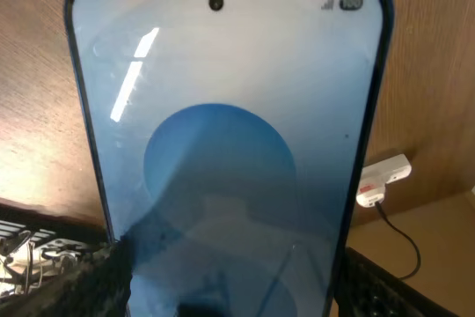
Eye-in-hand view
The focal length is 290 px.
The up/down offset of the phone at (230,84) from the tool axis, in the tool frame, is 2.3 in up.
